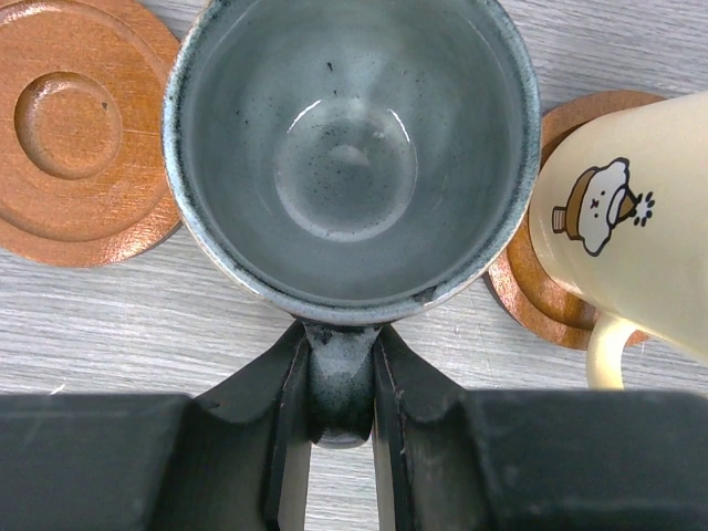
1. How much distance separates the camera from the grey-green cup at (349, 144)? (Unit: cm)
12.7 cm
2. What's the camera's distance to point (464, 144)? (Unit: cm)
11.3 cm
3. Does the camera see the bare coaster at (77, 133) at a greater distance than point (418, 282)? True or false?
true
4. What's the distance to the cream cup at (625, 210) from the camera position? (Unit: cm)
12.0 cm
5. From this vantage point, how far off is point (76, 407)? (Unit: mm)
33 mm
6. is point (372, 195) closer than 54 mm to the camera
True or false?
false
